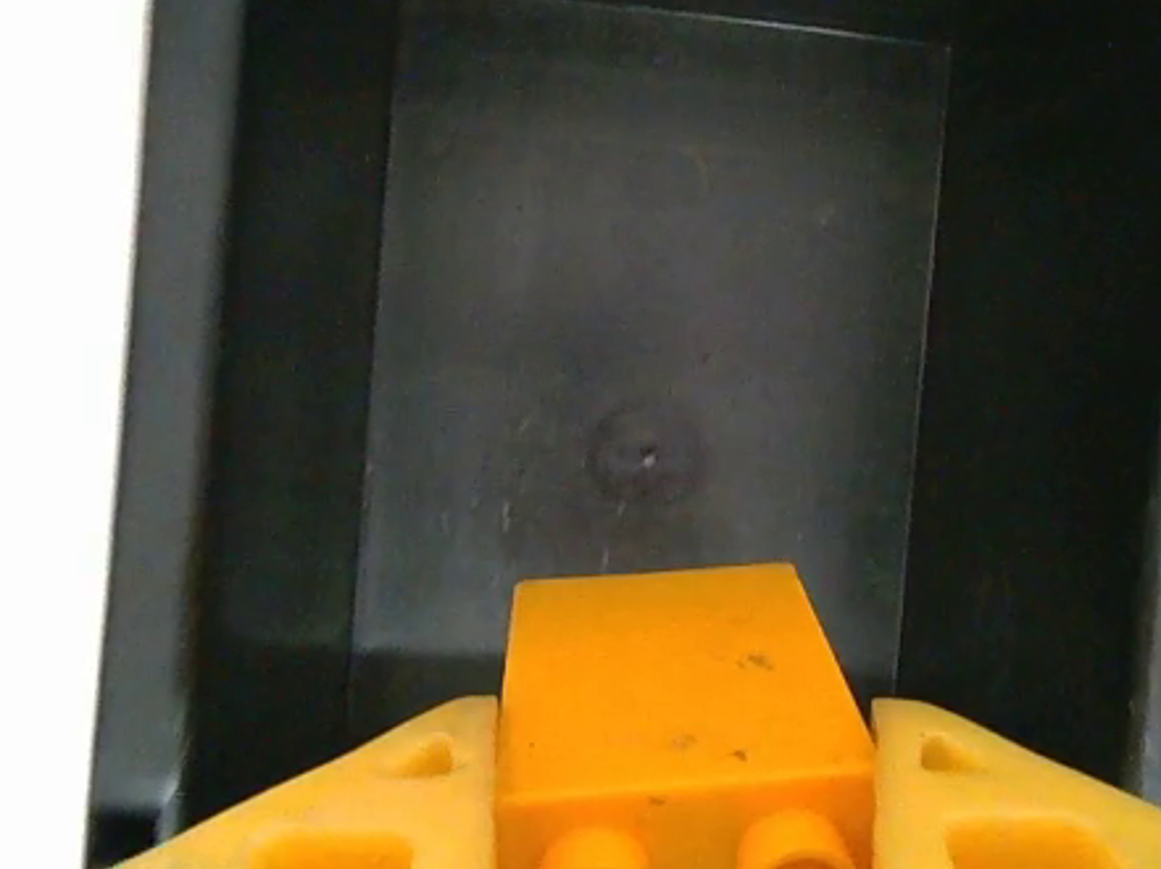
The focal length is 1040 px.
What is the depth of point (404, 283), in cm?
17.9
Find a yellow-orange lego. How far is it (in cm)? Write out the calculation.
Location: (685, 741)
Endpoints: (497, 778), (873, 760)
Span in the image = √((873 - 497)² + (778 - 760)²) = 376 px
Real span ≈ 2.9 cm
Depth = focal length · real span / span in the image = 1040 · 2.9 / 376 = 8.0 cm
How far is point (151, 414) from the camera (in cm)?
10.4
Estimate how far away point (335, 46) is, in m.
0.140
